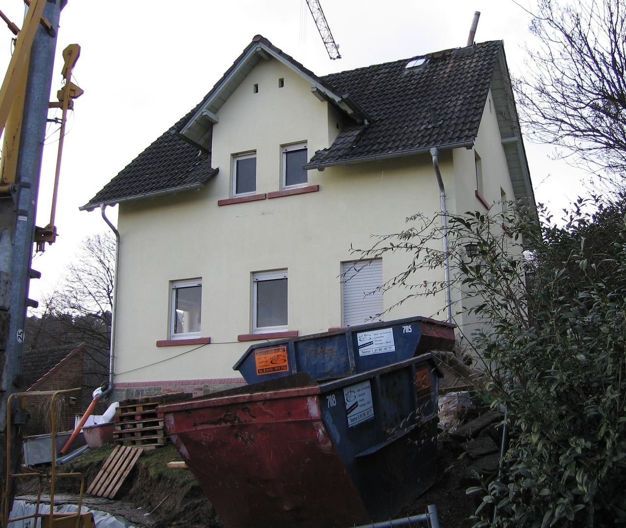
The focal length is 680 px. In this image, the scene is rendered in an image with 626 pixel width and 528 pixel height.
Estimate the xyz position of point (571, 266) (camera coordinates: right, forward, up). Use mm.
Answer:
(2444, 6422, -21)

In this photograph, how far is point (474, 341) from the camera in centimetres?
512

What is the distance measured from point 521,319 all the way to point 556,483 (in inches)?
49.5

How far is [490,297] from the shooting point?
5.11 metres

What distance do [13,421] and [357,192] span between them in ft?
28.6

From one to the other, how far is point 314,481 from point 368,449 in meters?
0.61

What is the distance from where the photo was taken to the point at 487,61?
1505cm

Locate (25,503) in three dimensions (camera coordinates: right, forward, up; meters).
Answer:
(-3.33, 7.87, -2.78)

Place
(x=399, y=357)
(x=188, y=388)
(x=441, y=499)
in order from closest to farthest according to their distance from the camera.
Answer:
(x=441, y=499) → (x=399, y=357) → (x=188, y=388)

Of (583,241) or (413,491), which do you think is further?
(413,491)

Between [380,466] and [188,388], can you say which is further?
[188,388]

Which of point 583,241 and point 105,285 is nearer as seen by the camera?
point 583,241

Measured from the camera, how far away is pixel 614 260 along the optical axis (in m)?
4.63

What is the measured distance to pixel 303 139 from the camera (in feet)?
46.6

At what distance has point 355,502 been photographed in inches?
249

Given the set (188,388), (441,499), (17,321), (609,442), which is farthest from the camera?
(188,388)

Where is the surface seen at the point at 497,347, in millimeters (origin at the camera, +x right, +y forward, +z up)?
(1325, 4887, -603)

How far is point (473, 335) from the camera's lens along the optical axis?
5051mm

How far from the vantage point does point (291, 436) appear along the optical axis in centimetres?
621

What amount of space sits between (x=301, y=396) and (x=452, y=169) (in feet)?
24.7

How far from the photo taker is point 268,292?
1388 centimetres

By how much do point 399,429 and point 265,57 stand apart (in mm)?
10262

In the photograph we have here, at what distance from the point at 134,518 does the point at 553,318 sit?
6242mm
